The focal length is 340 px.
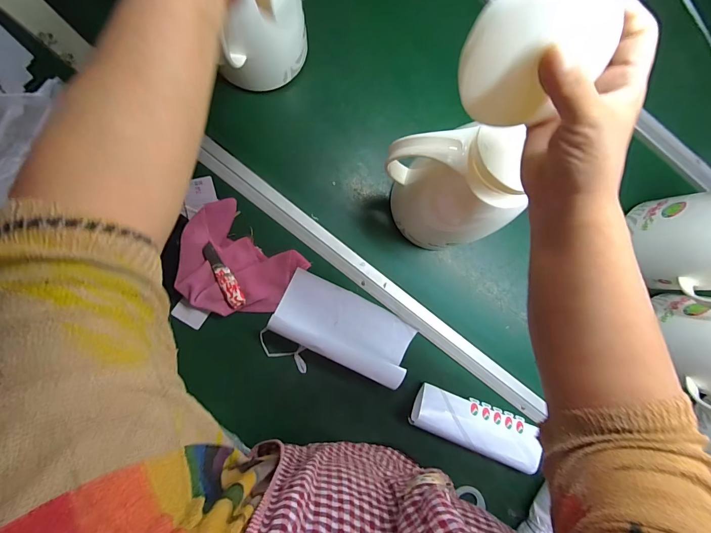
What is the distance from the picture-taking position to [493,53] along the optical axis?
0.198 metres

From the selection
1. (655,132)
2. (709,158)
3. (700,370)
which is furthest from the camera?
(709,158)

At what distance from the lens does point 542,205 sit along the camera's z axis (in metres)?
0.254

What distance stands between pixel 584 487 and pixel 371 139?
53.8 centimetres

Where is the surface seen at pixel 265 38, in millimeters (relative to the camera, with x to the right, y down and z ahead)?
(-130, -329, 487)

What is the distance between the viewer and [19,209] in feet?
0.640

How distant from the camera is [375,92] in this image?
0.589m

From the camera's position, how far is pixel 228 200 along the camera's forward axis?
0.552 metres

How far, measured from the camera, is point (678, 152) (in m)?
0.646

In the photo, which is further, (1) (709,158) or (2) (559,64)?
(1) (709,158)

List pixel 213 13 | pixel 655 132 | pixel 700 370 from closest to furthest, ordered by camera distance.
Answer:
pixel 213 13 < pixel 700 370 < pixel 655 132

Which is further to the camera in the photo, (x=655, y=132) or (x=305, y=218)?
(x=655, y=132)

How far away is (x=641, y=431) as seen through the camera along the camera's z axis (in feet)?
0.833

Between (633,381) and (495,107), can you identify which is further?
(633,381)

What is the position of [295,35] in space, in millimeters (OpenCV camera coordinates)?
(-90, -347, 506)

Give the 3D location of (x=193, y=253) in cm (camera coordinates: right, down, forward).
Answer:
(-24.8, -2.1, 51.7)

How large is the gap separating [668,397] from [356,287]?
404 mm

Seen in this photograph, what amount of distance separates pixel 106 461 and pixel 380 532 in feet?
0.682

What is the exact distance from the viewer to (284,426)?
0.563m

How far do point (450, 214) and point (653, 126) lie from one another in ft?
1.665

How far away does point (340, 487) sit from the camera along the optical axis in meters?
0.296

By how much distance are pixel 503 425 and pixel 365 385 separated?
247mm

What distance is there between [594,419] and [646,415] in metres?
0.033
